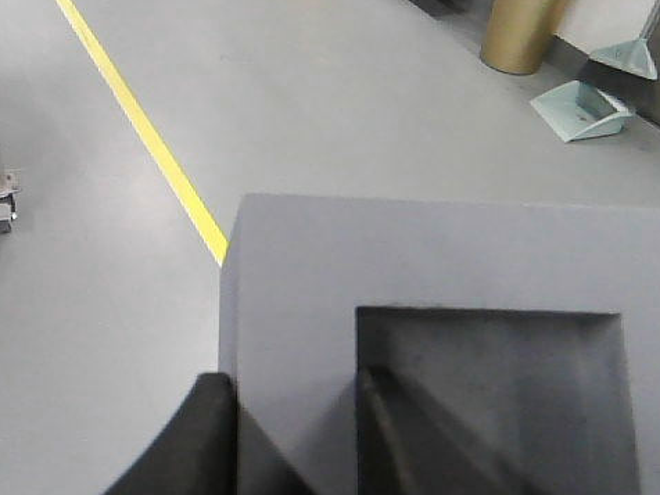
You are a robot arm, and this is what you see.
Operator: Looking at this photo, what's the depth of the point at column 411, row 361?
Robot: That's 135 mm.
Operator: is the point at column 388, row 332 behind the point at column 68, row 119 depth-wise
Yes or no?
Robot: No.
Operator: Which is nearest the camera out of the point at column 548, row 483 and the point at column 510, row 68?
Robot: Going with the point at column 548, row 483.
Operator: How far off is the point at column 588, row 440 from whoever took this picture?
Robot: The camera is 138 mm from the point at column 588, row 440.
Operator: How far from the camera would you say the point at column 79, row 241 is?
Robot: Somewhere near 1618 mm.
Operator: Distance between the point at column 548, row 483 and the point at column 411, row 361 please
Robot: Looks like 35 mm.
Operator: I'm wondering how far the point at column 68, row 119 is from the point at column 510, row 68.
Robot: The distance is about 1626 mm.
